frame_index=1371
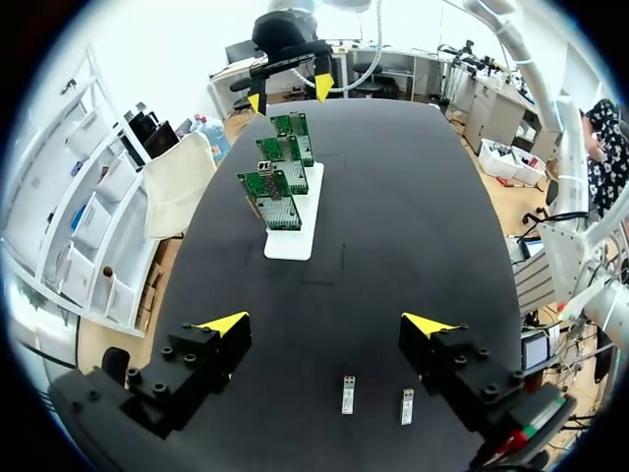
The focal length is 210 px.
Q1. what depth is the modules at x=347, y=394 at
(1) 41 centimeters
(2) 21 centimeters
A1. 2

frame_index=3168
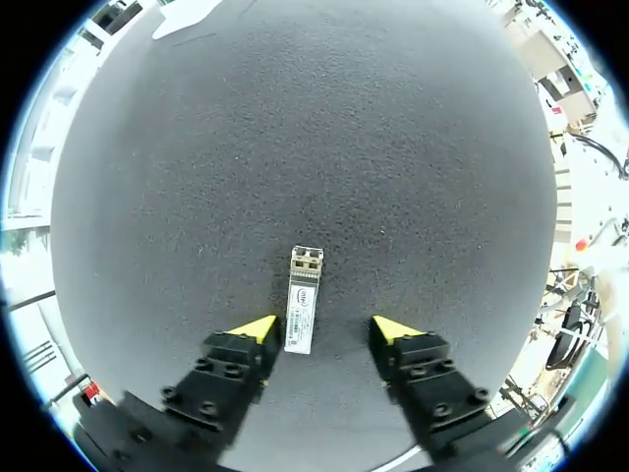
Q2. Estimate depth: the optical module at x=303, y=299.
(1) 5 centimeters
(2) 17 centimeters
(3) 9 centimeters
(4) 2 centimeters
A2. 3

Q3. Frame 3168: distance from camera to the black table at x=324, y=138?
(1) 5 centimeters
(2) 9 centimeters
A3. 2

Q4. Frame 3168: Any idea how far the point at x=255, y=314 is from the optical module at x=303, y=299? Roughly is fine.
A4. 3 centimeters

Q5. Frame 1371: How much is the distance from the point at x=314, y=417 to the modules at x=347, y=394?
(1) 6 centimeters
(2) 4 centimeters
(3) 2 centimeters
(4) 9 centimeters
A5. 1

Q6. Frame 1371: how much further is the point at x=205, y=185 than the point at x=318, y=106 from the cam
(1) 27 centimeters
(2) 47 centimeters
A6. 2

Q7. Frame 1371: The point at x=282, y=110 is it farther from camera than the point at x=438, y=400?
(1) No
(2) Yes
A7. 2

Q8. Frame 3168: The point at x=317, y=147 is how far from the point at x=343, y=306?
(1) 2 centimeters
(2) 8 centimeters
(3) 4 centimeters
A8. 2

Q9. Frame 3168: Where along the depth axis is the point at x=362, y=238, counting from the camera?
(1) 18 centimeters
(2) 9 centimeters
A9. 2

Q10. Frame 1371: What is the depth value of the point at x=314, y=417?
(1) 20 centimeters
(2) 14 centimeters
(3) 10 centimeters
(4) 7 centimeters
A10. 1

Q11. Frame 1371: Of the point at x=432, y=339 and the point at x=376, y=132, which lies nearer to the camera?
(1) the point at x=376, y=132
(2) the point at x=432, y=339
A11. 2

